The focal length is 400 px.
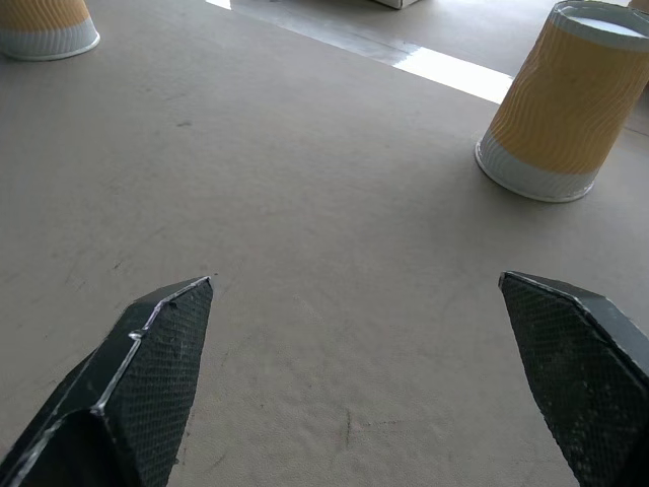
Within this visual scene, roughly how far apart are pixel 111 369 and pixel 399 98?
278 mm

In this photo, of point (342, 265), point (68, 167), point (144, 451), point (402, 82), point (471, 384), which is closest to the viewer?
point (144, 451)

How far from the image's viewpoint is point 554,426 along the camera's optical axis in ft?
0.258

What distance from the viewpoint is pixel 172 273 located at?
17.1 centimetres

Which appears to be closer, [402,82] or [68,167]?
[68,167]

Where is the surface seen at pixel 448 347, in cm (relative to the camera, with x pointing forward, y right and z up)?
(15.3, 4.9, -3.9)

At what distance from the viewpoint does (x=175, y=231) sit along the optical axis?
0.188 metres

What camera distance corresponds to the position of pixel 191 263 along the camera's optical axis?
0.576ft

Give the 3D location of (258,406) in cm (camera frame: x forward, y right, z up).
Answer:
(13.5, -2.1, -5.4)

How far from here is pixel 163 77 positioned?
294 millimetres

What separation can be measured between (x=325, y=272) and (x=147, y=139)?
0.476ft

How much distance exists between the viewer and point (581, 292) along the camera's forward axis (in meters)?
0.078

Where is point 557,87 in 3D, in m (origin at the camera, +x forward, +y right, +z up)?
(0.196, 0.118, 0.079)

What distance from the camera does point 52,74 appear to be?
290 millimetres

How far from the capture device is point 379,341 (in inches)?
6.06

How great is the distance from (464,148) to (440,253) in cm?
9.6

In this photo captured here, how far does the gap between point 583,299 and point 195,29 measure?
39.0cm

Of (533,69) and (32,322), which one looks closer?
(32,322)

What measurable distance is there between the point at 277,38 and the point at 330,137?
0.556 feet

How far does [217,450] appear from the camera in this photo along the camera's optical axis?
124mm

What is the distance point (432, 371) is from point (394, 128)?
0.556ft

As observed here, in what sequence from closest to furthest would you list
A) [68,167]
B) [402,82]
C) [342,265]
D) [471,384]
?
[471,384] → [342,265] → [68,167] → [402,82]

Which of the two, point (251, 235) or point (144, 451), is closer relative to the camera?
point (144, 451)
